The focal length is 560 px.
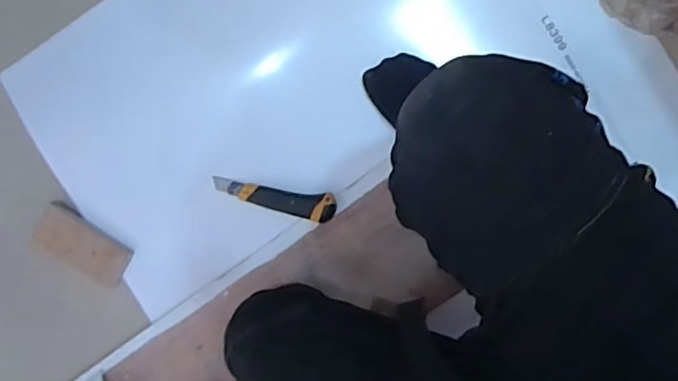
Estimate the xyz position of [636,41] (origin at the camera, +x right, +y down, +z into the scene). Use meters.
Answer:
(0.385, -0.193, 0.736)

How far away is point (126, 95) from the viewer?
2.534 ft

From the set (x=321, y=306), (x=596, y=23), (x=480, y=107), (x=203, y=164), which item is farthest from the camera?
(x=203, y=164)

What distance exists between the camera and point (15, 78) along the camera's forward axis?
0.766 meters

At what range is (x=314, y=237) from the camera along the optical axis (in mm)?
779

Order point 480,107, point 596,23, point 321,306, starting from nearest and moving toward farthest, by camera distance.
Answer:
1. point 480,107
2. point 321,306
3. point 596,23

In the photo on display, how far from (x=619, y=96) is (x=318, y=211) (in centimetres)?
42.4

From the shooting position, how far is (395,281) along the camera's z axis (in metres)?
0.783

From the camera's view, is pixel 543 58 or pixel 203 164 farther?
pixel 203 164

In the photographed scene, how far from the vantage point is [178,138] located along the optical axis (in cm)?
81.3

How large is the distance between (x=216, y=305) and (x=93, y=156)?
0.274m

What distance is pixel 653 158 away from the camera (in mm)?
746

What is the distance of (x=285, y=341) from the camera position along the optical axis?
2.109 feet

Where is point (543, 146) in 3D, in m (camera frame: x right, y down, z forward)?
(0.106, -0.023, 0.296)

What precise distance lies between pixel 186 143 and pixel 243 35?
180 millimetres

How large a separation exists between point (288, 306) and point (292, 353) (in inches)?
2.16

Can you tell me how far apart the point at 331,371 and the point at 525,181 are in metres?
0.375

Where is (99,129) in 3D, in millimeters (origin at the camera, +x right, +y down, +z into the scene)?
(-334, -85, 763)

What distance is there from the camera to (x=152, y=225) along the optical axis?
0.816 metres

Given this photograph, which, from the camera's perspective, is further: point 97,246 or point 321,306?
point 97,246

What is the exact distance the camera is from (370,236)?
0.777m

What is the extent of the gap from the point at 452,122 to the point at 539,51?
0.511 metres

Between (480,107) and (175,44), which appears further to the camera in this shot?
(175,44)
